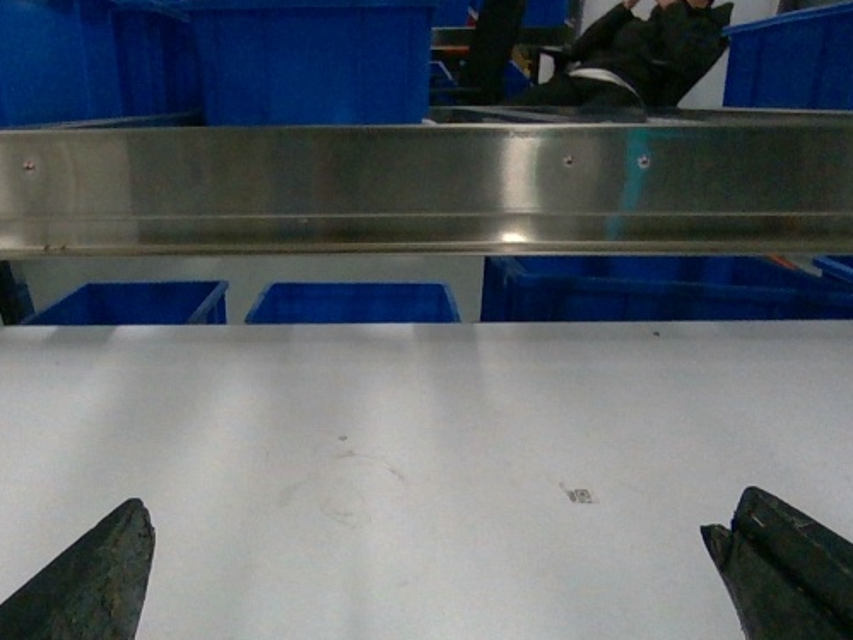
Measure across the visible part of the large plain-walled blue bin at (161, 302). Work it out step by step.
Real size: about 34.8 cm
Endpoints: (57, 302), (224, 302)
Apparent size = 224 - 57 = 167 px
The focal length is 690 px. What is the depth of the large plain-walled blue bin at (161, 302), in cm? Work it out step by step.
Depth = focal length * real size / apparent size = 690 * 34.8 / 167 = 143.8 cm
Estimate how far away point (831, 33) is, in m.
1.031
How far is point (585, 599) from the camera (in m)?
0.352
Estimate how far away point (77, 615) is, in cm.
7.7
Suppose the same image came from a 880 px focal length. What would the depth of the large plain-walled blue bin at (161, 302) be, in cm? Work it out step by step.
Depth = focal length * real size / apparent size = 880 * 34.8 / 167 = 183.4 cm
